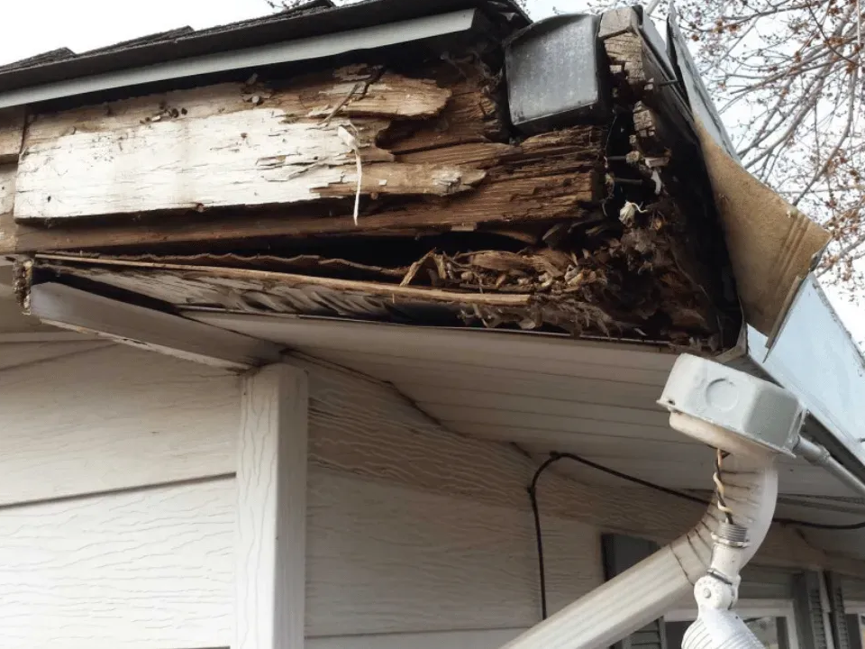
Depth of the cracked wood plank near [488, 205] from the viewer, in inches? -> The distance between the lens and the cracked wood plank near [488, 205] is 46.9in.
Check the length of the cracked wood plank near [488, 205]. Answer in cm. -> The longest visible dimension of the cracked wood plank near [488, 205] is 55.0cm.
